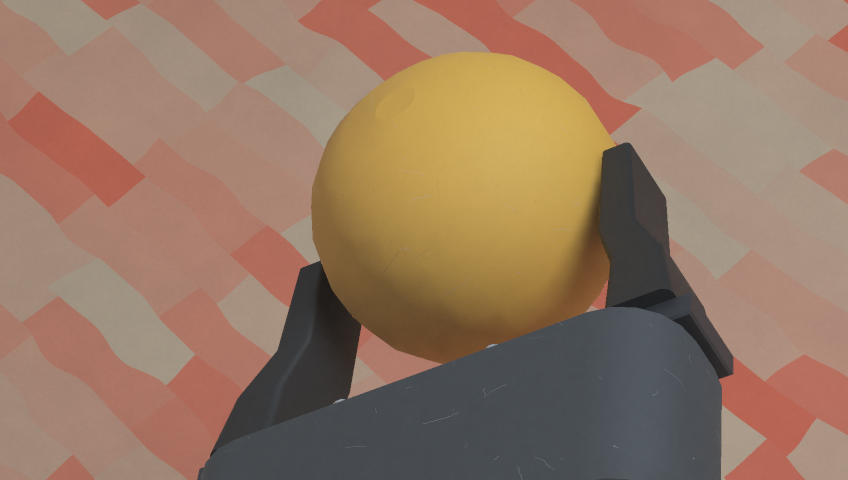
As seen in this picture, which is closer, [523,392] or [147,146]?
[523,392]

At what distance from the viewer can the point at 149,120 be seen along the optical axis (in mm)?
855

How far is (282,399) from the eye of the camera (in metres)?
0.541

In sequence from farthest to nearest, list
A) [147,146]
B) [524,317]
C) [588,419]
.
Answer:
[147,146]
[524,317]
[588,419]

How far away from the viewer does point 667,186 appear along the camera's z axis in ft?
2.690

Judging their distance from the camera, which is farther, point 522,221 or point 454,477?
point 522,221

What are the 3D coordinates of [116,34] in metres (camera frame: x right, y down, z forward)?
(-0.102, -0.068, 0.880)

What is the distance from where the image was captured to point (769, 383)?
772mm

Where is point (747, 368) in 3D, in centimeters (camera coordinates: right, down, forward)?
(9.5, 3.8, 77.5)

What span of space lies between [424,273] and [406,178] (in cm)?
1.9

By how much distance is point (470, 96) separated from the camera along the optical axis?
0.540 m

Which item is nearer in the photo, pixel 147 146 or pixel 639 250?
pixel 639 250

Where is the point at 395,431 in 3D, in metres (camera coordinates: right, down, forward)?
(-0.005, 0.036, 0.495)

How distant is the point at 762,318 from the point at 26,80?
25.7cm

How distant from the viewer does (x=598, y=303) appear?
2.607 feet

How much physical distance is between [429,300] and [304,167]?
0.305 metres

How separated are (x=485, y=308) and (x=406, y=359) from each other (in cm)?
25.2

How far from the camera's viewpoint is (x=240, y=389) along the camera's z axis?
786 mm

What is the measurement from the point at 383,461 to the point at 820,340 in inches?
12.40

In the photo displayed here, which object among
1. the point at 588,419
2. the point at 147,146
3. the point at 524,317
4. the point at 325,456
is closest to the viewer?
the point at 588,419

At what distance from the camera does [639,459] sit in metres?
0.459

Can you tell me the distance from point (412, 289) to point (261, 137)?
1.038 feet

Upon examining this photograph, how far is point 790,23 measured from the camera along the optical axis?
2.813 feet
